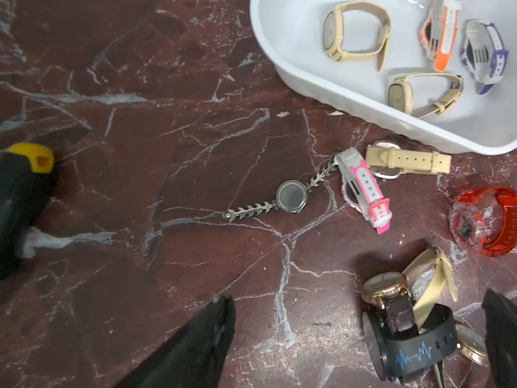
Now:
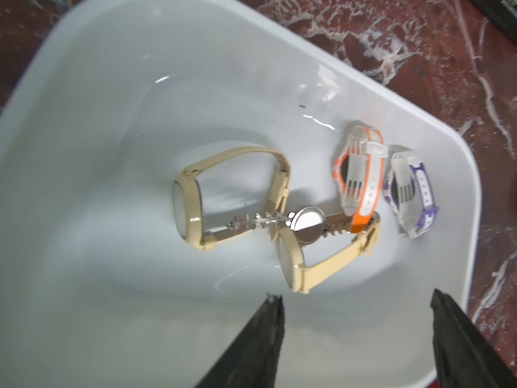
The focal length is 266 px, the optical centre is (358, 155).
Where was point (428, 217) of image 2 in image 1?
[499, 58]
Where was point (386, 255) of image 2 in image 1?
[464, 110]
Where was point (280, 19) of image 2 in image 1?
out of view
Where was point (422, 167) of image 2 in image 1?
[493, 25]
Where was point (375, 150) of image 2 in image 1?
[451, 4]
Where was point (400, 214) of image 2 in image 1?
[476, 72]
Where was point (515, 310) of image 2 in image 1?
out of view
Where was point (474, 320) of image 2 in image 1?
out of view
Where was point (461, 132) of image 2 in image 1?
out of view
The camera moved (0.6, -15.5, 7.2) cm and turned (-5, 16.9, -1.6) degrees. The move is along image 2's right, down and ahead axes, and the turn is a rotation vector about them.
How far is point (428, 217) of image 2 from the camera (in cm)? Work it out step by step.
Match in image 1: (499, 58)
Lens distortion: small, but non-square pixels can throw off triangulation
Estimated depth ≈ 21.0 cm
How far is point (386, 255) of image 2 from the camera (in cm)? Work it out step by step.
Match in image 1: (464, 110)
Lens distortion: small, but non-square pixels can throw off triangulation
Estimated depth ≈ 23.4 cm
